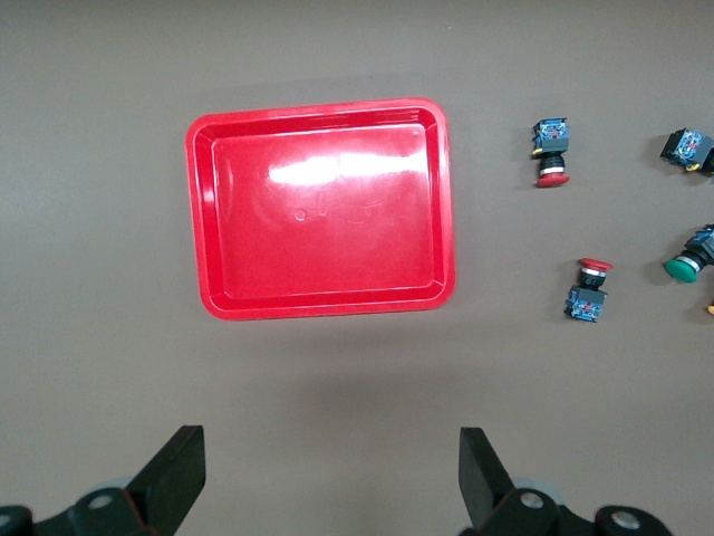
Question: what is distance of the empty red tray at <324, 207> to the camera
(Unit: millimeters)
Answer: 570mm

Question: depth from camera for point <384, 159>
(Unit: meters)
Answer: 0.561m

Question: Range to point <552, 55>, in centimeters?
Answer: 54.1cm

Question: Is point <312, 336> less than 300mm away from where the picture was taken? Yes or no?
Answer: no

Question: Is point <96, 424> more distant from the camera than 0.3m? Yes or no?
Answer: yes

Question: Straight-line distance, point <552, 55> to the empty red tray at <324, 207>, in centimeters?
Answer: 34.7cm

